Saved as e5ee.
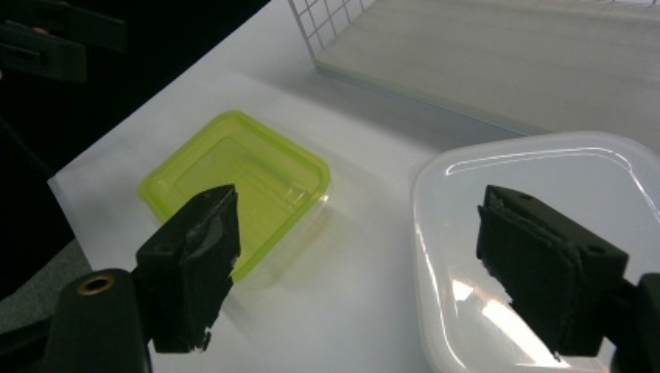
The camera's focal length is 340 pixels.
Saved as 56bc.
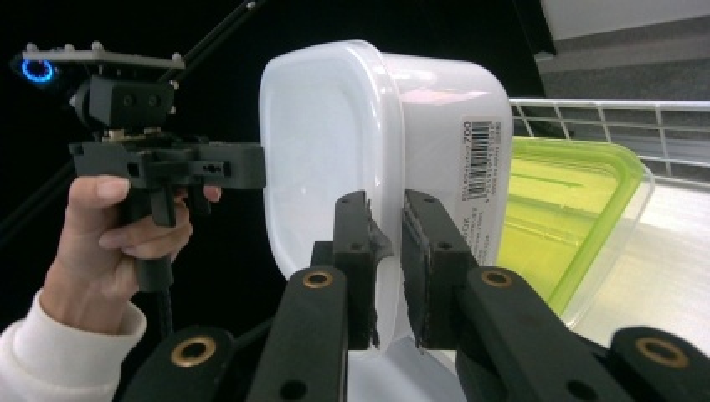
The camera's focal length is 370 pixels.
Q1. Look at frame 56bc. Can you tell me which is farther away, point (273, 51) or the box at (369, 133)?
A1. point (273, 51)

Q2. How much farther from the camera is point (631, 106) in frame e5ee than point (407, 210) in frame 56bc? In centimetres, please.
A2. 11.9

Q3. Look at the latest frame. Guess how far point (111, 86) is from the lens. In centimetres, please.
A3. 21.8

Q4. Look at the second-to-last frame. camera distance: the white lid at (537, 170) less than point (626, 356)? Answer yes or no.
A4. No.

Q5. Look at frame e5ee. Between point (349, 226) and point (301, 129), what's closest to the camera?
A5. point (349, 226)

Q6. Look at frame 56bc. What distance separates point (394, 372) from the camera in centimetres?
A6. 44.7

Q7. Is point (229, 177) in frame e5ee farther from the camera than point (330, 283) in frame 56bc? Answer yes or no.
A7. Yes.

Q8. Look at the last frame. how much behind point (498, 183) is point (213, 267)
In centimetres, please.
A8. 106.0

